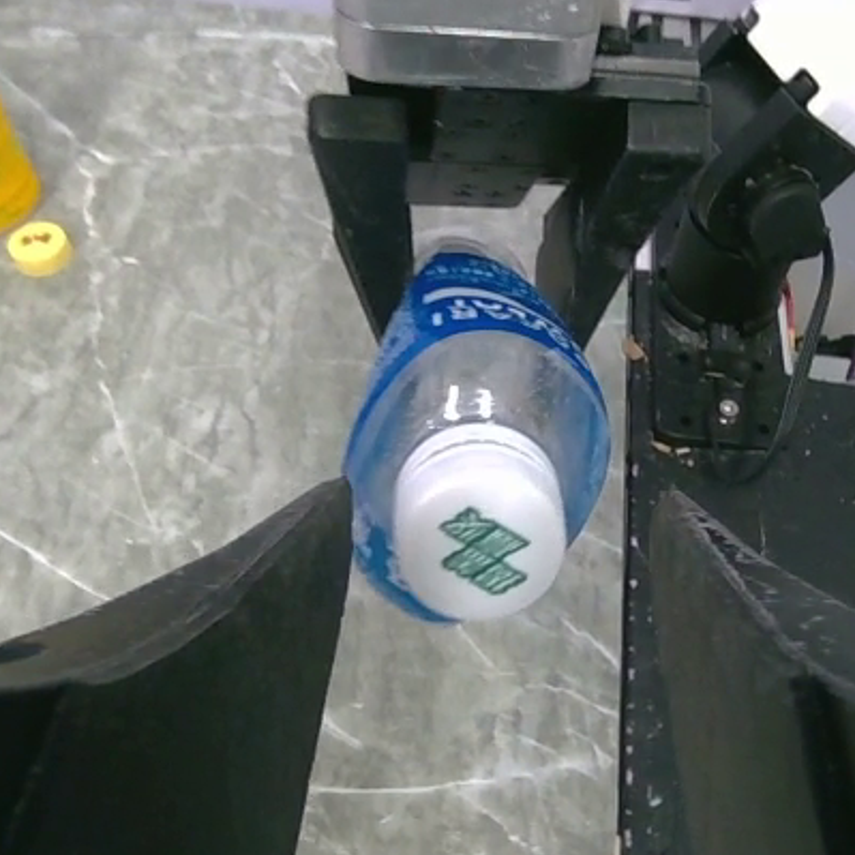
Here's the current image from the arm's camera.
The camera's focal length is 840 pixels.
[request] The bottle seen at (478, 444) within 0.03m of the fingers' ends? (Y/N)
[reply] Y
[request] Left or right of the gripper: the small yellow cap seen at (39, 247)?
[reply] left
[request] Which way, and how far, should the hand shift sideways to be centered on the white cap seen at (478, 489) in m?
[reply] 0.003 left
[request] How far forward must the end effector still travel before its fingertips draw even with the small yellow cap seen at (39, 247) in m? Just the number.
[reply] 0.269
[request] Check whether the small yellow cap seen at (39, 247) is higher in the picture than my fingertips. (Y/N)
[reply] Y
